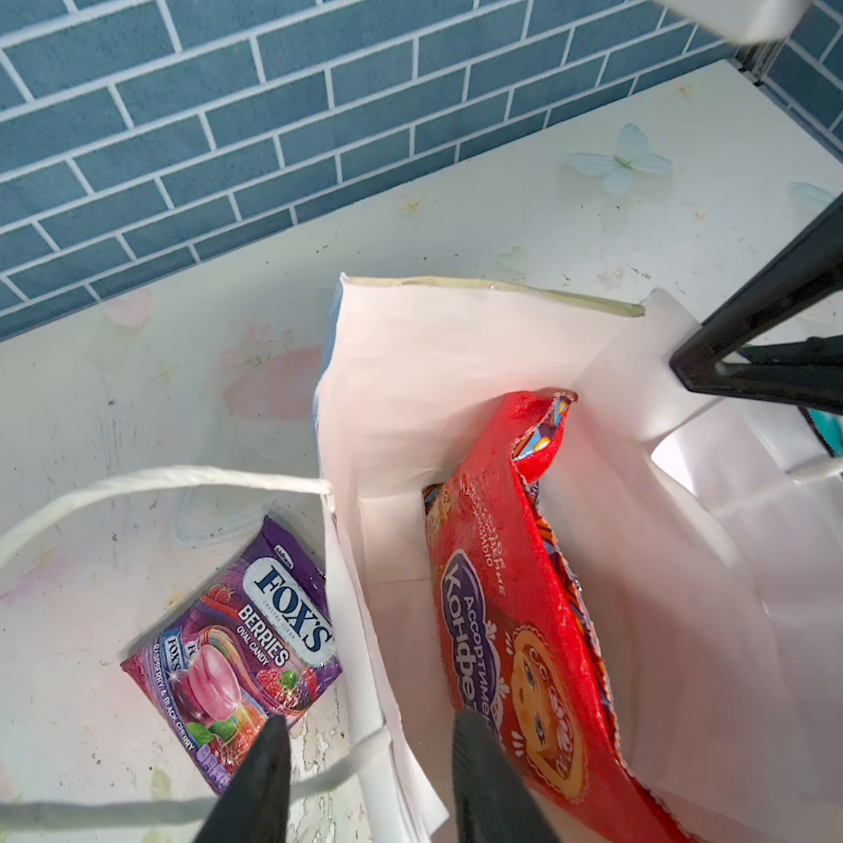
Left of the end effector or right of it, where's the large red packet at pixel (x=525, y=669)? right
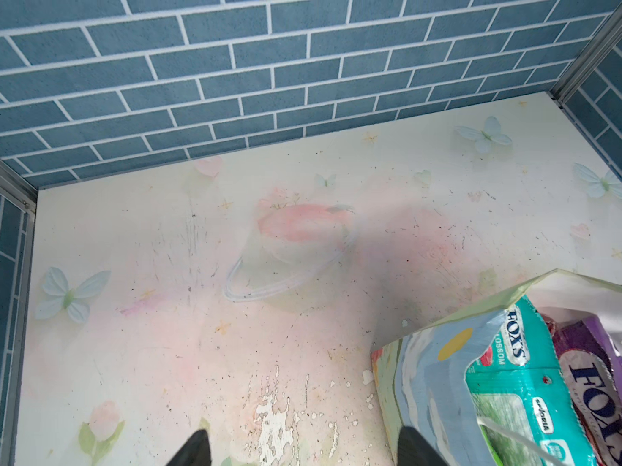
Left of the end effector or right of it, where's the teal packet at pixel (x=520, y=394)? right
